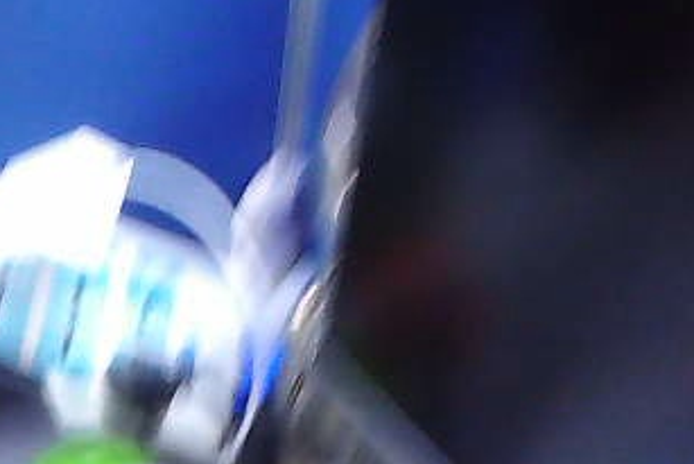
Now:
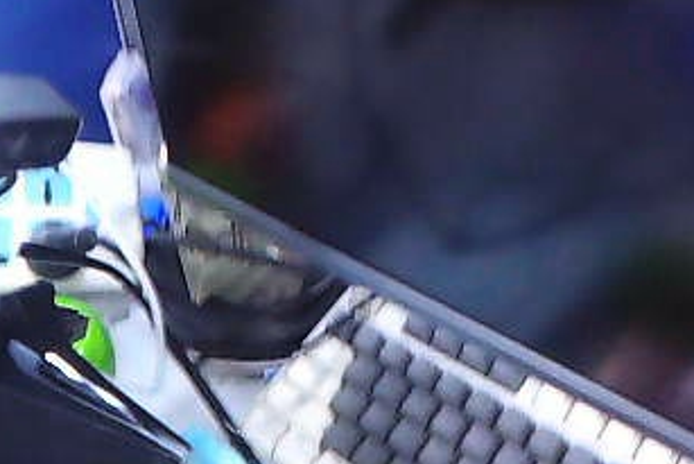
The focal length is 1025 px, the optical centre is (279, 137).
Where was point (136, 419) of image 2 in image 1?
out of view
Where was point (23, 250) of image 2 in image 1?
[105, 374]
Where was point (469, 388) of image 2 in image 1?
out of view
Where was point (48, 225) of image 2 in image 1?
[143, 352]
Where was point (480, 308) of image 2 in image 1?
out of view
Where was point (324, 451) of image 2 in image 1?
out of view
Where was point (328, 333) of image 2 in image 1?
out of view
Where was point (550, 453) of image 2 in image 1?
out of view
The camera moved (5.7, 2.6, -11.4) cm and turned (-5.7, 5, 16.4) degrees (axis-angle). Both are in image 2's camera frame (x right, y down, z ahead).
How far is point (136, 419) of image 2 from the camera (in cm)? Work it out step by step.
Match in image 1: out of view, so can't triangulate
Depth by eye ≈ 31.4 cm
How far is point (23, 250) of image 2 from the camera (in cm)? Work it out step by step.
Match in image 1: (105, 374)
Lens distortion: small
Corrected for the turn = (105, 374) rotated by (5.7, -5, -16.4) degrees = (77, 324)
Disparity in y = 324 - 250 = 74 px
Pixels from centre = 324 - 137 = 187 px
Depth = (focal length * move down - pixels from centre * move ahead) / disparity = (1025 * 2.6 - 187 * (-11.4)) / 74 = (2665 - (-2131.8)) / 74 = 4796.8 / 74 = 64.8 cm
